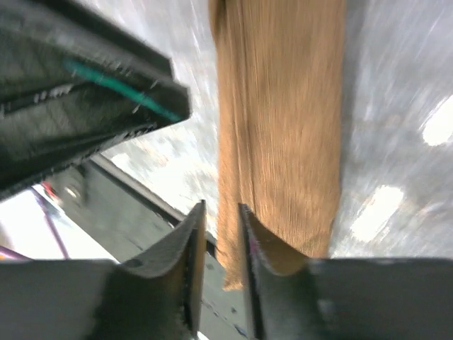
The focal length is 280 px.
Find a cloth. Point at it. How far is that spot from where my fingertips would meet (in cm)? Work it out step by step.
Where the fingertips would meet: at (221, 209), depth ≈ 14.9 cm
Cloth: at (279, 49), depth ≈ 16.6 cm
Ahead = object depth - fingertip depth = 16.6 - 14.9 = 1.7 cm
Right of the fingertips ≈ 3.4 cm
Down from the fingertips ≈ -9.4 cm
Straight-line distance = √(ahead² + right² + down²) = √(1.7² + 3.4² + (-9.4)²) = 10.1 cm
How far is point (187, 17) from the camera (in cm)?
19.8
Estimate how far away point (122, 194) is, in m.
0.314
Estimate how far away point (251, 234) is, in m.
0.102
